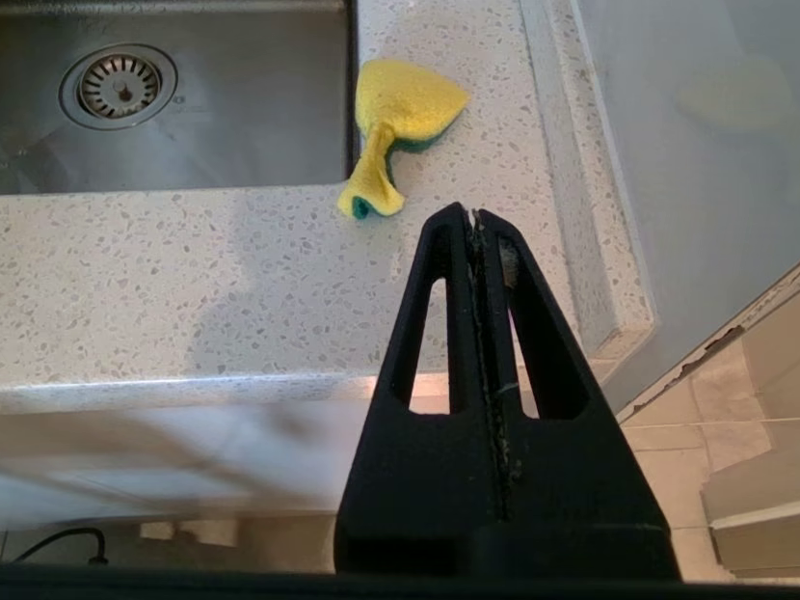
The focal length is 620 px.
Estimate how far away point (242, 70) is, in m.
0.628
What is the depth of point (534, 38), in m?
0.319
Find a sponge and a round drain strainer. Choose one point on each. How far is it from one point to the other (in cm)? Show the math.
Sponge: at (412, 101), depth ≈ 29.5 cm
Round drain strainer: at (116, 92), depth ≈ 61.3 cm
Difference across the image ≈ 30.7 cm
Depth difference = 61.3 − 29.5 = 31.8 cm
Straight-line distance = √(difference across the image² + depth difference²) = √(30.7² + 31.8²) = 44.2 cm
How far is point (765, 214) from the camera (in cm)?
16.6
